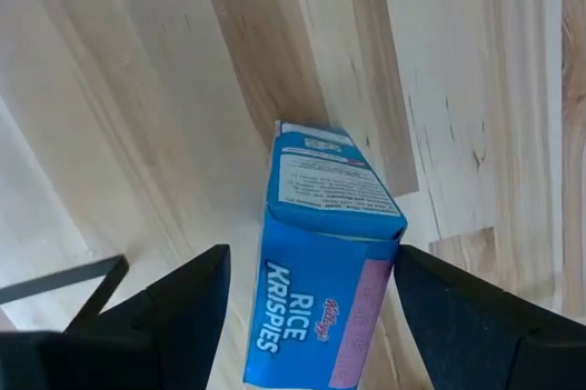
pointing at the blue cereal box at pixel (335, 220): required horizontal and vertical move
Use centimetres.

Right by 0.4 cm; up by 1.6 cm

